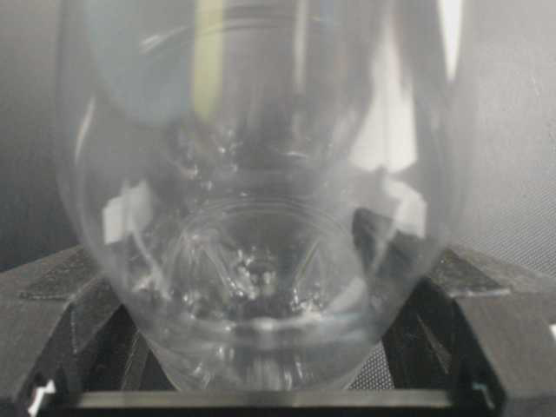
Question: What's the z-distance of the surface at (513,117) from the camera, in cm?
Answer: Approximately 26 cm

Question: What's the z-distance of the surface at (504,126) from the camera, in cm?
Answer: Approximately 26 cm

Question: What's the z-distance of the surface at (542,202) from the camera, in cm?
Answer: Approximately 24 cm

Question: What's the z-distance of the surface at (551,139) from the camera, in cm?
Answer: Approximately 25 cm

